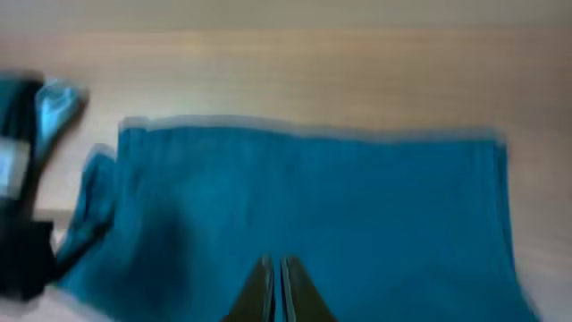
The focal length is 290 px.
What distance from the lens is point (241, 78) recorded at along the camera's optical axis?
1.338ft

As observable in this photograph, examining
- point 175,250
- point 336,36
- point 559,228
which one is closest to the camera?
point 559,228

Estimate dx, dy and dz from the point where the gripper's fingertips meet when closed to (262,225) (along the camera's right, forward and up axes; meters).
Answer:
(-0.024, 0.232, -0.039)

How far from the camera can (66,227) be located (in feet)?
1.301

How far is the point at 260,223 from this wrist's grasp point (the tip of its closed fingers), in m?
0.238

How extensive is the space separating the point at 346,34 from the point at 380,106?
118 millimetres

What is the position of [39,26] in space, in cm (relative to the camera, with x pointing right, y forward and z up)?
(-45.6, 53.8, 25.0)

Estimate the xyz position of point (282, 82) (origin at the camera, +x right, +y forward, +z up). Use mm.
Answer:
(-1, 389, 103)

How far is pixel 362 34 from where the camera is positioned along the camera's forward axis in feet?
1.253

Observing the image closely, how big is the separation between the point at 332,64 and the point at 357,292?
0.893ft

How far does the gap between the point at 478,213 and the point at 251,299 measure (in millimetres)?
297

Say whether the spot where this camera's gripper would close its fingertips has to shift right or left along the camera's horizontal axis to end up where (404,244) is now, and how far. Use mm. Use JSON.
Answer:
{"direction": "right", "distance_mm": 121}

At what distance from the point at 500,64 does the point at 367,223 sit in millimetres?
236

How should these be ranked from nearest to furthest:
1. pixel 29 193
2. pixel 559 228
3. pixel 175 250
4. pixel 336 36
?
pixel 559 228 → pixel 175 250 → pixel 336 36 → pixel 29 193

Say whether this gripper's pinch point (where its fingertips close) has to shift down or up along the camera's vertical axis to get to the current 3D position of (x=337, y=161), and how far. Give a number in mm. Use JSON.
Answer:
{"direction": "up", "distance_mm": 33}

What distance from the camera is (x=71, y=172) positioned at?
0.428m

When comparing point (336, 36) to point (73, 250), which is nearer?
point (73, 250)

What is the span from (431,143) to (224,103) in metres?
0.264

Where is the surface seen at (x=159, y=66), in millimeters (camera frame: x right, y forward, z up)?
(-195, 455, 147)

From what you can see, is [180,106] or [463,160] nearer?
[463,160]

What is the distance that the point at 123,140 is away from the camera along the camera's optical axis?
0.404 meters

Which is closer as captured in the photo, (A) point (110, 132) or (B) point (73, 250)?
(B) point (73, 250)

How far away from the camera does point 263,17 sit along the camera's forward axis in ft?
1.328

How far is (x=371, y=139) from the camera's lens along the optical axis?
334mm

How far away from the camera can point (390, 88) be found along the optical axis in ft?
1.142

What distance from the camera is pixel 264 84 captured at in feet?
1.294

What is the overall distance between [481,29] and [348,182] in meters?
0.246
